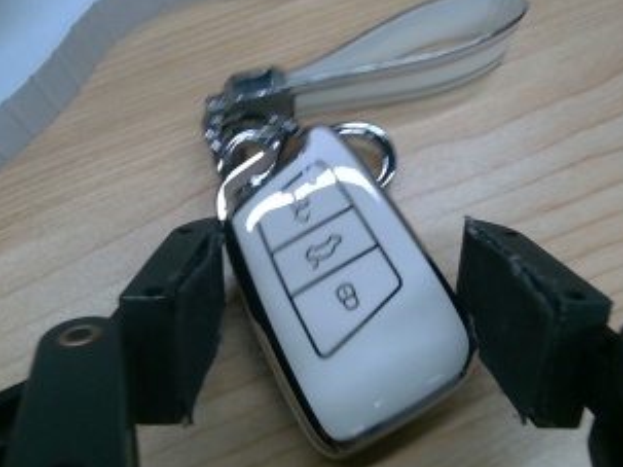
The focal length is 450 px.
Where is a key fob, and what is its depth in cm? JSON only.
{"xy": [356, 317], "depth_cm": 8.1}
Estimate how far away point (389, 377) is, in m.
0.087
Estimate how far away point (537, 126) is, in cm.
12.9
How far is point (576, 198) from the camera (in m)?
0.119
